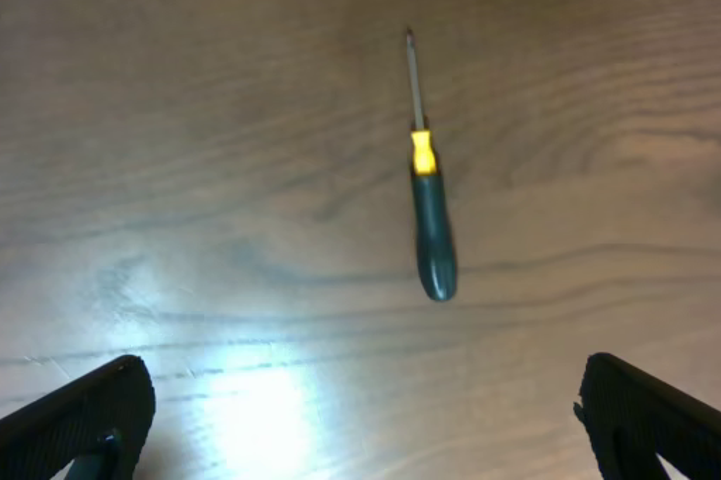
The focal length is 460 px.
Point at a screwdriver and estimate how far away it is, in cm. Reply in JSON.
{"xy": [435, 252], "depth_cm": 26.0}
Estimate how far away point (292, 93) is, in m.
0.244
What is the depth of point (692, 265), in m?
0.306
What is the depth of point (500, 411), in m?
0.309
